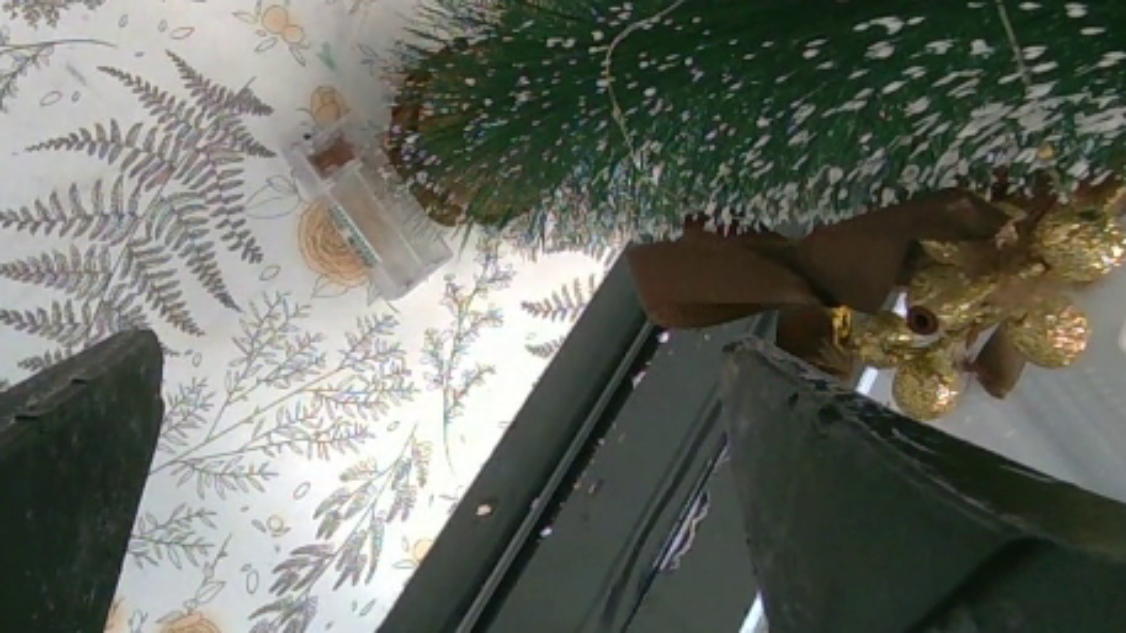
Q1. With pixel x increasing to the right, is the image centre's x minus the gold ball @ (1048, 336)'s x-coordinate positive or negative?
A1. negative

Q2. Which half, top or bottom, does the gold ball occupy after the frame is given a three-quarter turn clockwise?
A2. top

